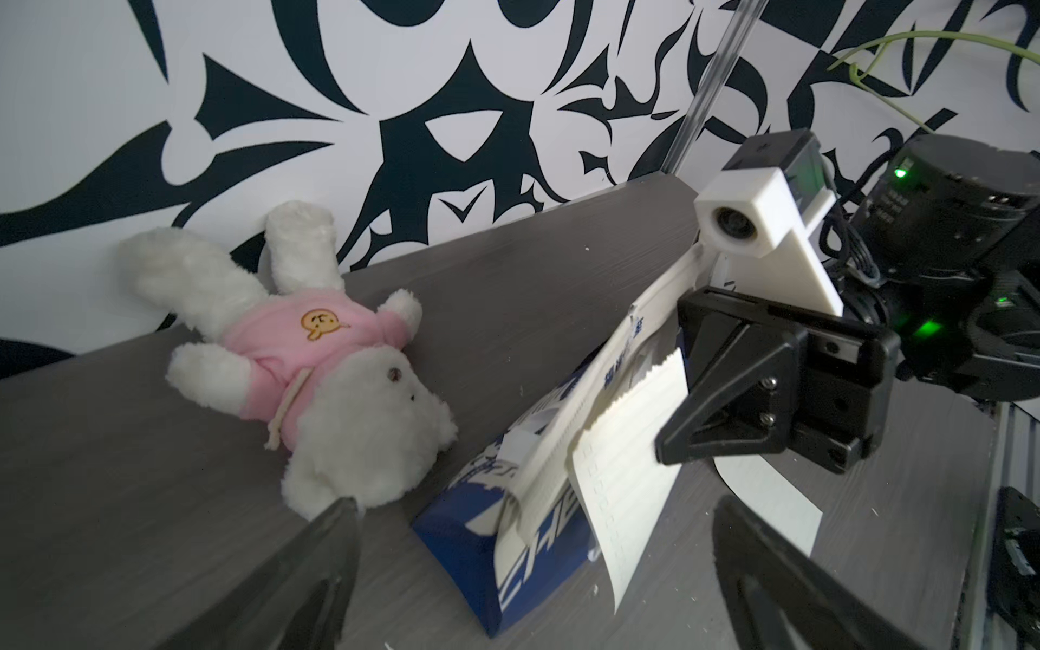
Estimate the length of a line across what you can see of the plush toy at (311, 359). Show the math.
Physical size ≈ 30.4 cm
Opposite edges: (184, 229), (423, 475)
Size in pixels = √((423 - 184)² + (475 - 229)²) = 343 px
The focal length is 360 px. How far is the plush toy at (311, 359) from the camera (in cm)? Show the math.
Distance = focal length · physical size / size in pixels = 360 · 30.4 / 343 = 31.9 cm
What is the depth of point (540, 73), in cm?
50.6
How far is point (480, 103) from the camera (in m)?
0.475
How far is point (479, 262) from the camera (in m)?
0.560
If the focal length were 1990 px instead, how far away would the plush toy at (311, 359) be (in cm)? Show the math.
Distance = focal length · physical size / size in pixels = 1990 · 30.4 / 343 = 176.4 cm
